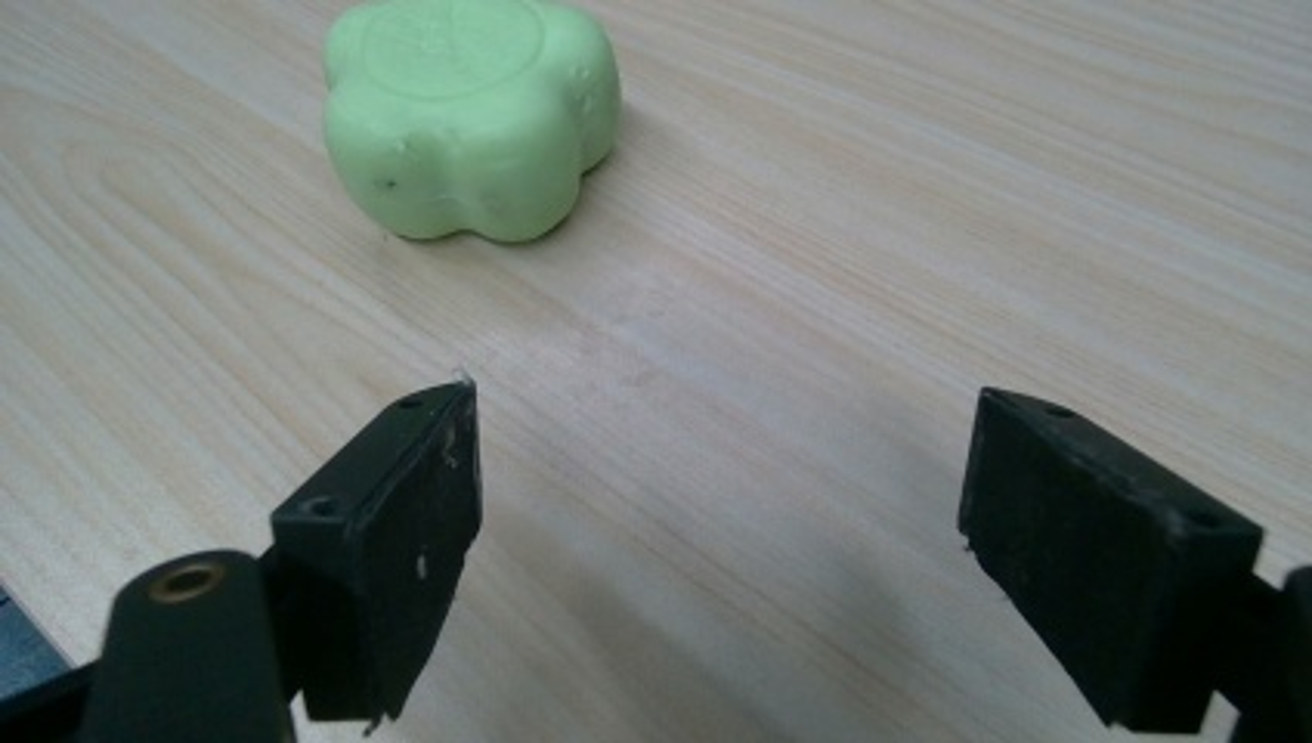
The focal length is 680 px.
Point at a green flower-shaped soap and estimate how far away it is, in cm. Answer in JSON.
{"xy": [468, 109], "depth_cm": 12.9}
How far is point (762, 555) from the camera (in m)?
0.12
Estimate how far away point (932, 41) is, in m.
0.19
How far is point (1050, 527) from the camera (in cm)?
7.6
